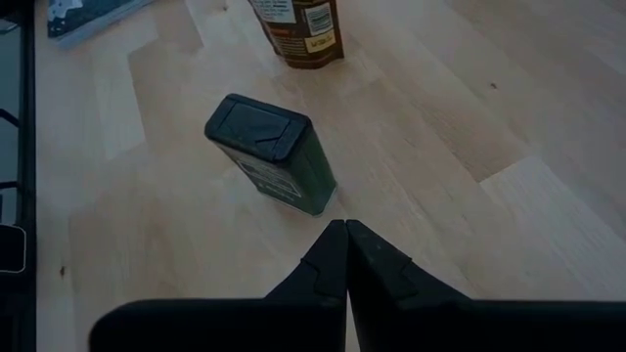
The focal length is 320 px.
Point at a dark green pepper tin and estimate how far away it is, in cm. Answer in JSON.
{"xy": [264, 135], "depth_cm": 16.5}
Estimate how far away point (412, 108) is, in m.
0.248
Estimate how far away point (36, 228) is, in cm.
28.1
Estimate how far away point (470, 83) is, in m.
0.245
